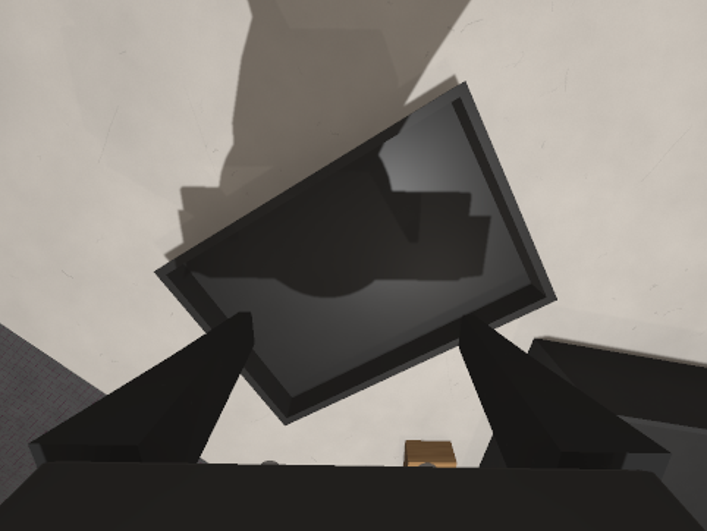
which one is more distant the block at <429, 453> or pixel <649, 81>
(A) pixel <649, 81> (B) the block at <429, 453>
(B)
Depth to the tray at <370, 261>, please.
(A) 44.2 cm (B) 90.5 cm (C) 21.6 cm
(C)
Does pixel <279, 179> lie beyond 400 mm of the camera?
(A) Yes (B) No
(B)
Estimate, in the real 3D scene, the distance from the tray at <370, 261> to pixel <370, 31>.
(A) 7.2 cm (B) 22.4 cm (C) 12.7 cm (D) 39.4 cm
(C)
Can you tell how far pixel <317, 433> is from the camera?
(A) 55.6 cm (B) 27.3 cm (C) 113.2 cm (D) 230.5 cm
(B)
